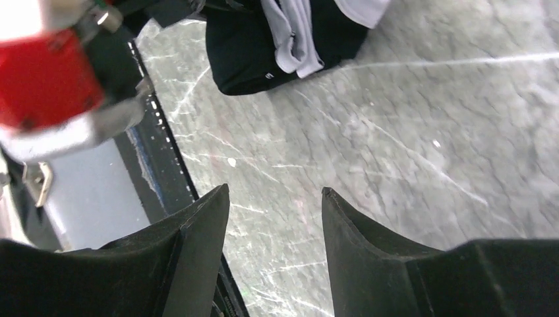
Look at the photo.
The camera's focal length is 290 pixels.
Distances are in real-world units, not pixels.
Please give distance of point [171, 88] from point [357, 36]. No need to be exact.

21 cm

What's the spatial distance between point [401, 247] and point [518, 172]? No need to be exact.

14 cm

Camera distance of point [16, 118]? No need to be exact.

8 cm

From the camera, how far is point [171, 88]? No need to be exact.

31 cm

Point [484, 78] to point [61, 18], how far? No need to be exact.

19 cm

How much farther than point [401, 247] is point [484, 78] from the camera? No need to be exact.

9 cm

